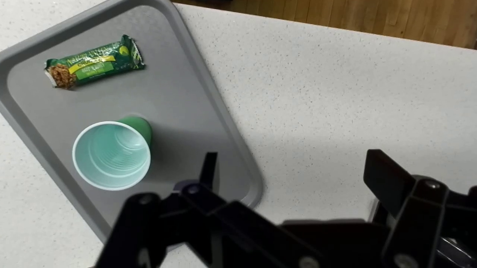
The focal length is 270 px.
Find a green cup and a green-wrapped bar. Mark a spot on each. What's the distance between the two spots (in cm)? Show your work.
Green cup: pixel (112, 156), depth ≈ 39.7 cm
Green-wrapped bar: pixel (95, 63), depth ≈ 40.0 cm
Gap across the image ≈ 13.9 cm
Depth gap = 40.0 - 39.7 = 0.3 cm
Total distance = √(gap across the image² + depth gap²) = √(13.9² + 0.3²) = 13.9 cm
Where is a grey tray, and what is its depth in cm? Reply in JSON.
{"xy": [175, 97], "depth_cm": 45.0}
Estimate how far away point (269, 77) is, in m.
0.465
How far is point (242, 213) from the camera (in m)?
0.094
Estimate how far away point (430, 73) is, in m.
0.510
